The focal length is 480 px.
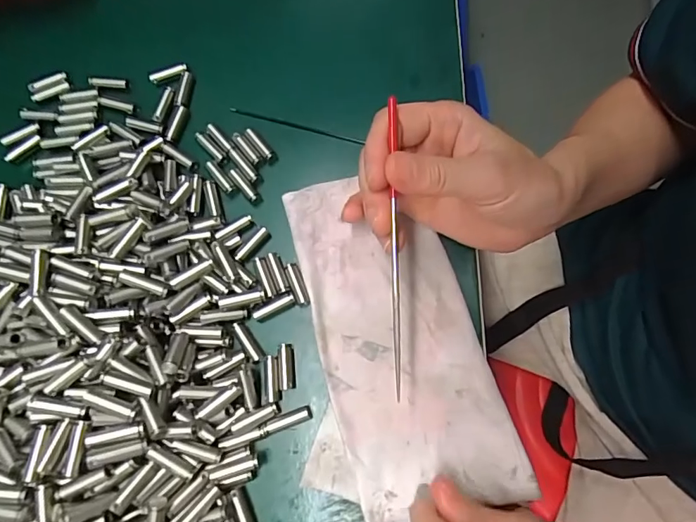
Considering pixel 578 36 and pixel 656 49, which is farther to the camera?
pixel 578 36

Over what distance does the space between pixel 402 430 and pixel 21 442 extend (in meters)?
0.18

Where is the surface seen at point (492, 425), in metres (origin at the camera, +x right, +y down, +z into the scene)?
(0.076, 0.086, 0.244)

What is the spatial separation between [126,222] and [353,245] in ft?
0.41

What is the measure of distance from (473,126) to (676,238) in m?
0.15

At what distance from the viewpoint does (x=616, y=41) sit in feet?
3.51

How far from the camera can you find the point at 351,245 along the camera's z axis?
11.02 inches

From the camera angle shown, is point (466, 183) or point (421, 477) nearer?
point (466, 183)

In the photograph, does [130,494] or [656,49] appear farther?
[656,49]

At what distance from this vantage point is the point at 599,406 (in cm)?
42.0

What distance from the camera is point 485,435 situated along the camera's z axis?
9.56 inches

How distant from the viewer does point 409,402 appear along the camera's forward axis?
25.5 centimetres

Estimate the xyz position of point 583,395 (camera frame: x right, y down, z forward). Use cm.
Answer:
(21.7, 12.4, 42.4)

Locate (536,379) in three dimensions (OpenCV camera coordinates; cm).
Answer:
(21.2, 13.3, 51.9)

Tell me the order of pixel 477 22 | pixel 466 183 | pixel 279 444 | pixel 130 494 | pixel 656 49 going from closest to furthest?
pixel 466 183
pixel 130 494
pixel 279 444
pixel 656 49
pixel 477 22

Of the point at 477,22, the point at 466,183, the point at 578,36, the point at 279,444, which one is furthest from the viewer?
the point at 578,36

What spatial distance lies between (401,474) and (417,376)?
51 millimetres

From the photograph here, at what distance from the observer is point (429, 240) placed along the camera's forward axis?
0.891 ft

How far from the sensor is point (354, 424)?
9.98 inches

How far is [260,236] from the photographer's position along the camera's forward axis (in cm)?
28.2

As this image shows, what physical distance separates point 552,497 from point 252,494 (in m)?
0.38

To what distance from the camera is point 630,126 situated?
29.9 cm

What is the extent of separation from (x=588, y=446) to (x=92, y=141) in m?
0.51
